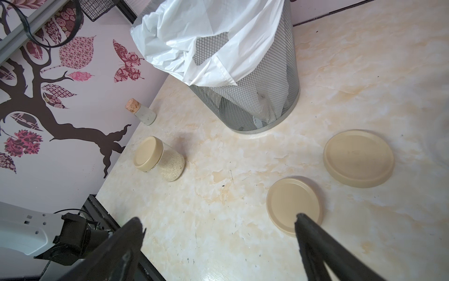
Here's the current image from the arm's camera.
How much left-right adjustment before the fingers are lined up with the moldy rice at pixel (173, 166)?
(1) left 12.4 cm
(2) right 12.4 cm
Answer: 1
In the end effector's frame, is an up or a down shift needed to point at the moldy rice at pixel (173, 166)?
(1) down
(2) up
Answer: 1
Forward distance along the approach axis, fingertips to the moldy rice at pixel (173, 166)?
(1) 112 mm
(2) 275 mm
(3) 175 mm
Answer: 2
